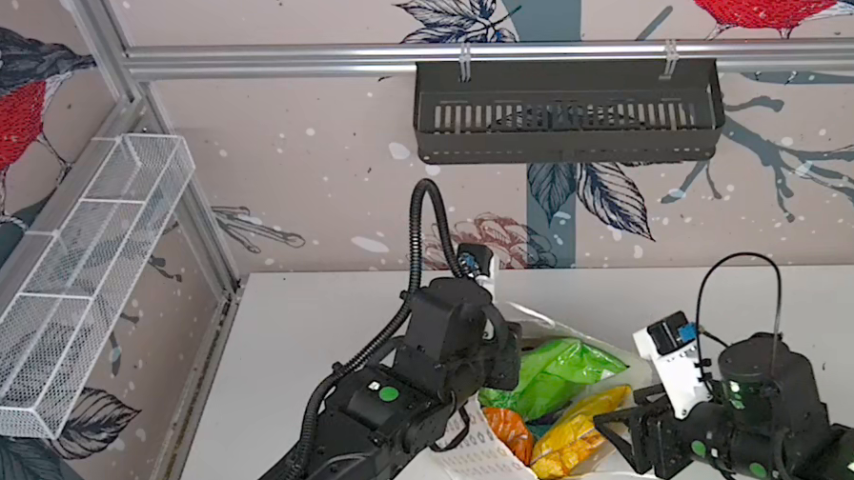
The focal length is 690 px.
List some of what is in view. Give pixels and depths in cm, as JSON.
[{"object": "aluminium frame crossbar", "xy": [665, 59], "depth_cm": 91.5}, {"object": "black hanging basket", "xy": [462, 116], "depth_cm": 95.0}]
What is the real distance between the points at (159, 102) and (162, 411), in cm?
47.5
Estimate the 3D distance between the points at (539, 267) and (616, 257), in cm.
13.8
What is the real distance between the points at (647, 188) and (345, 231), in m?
0.522
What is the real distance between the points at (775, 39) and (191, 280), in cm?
98.8
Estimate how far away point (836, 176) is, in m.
1.124
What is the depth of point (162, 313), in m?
1.081
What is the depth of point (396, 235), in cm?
121.1
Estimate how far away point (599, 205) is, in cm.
117.3
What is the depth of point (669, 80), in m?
0.947
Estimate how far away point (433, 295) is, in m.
0.579
